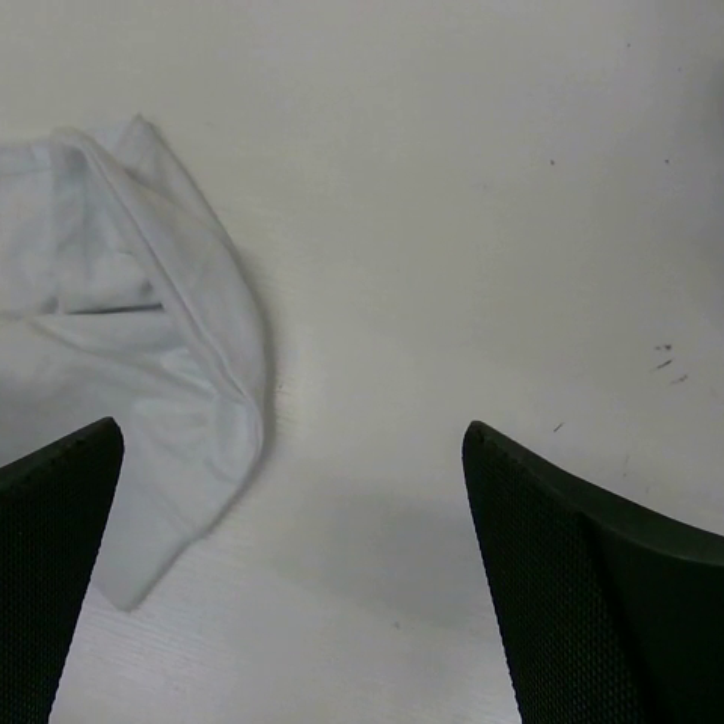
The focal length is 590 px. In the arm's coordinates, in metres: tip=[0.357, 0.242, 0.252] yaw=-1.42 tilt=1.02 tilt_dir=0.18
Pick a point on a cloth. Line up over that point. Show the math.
Cloth: at (127, 317)
Spot straight below the gripper: (327, 442)
Error right in the image: about -0.132 m
Error up in the image: about 0.082 m
Image right, in the arm's axes = (cos(yaw), sin(yaw)) = (cos(-1.42), sin(-1.42)) = (0.150, -0.989)
Image up, in the arm's axes = (-sin(yaw), cos(yaw)) = (0.989, 0.150)
Move = error right * image right + error up * image up = -0.132 * (0.150, -0.989) + 0.082 * (0.989, 0.150) = (0.061, 0.143) m
New position = tip + move = (0.357, 0.242) + (0.061, 0.143) = (0.418, 0.385) m
Length of the move = sqrt(0.061^2 + 0.143^2) = 0.155 m
Lined up to begin with (within 0.02 m)? 0.155 >= 0.02, so no
